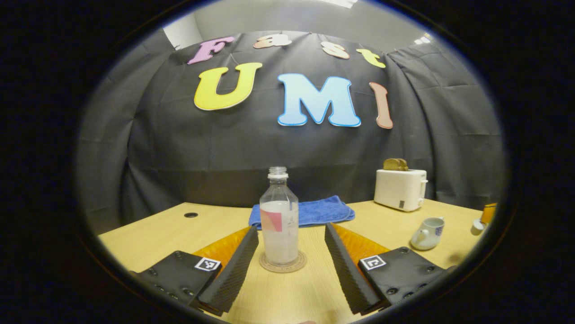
Q1. Checking: how far is the spot at pixel (x=282, y=140) from my camera right now?
A. 12.0 inches
B. 22.3 inches
A1. B.

Q2. What is the distance between the camera and the spot at pixel (x=405, y=164)?
A. 9.8 inches
B. 30.6 inches
C. 54.3 inches
D. 17.3 inches
A2. D.

Q3. i need the depth for the spot at pixel (x=320, y=194)
A. 14.5 inches
B. 22.8 inches
A3. B.

Q4. Determine whether the spot at pixel (x=286, y=104) is located at a distance greater than 40 inches from the camera.
A. No
B. Yes
A4. A.

Q5. Less than 30 inches from the camera: is that where the spot at pixel (x=248, y=192) is?
A. Yes
B. No
A5. A.

Q6. How much distance separates the camera from the spot at pixel (x=354, y=103)?
A. 23.4 inches
B. 33.1 inches
A6. A.

Q7. If I'm looking through this camera, how far away is the spot at pixel (x=343, y=158)?
A. 23.1 inches
B. 10.9 inches
A7. A.

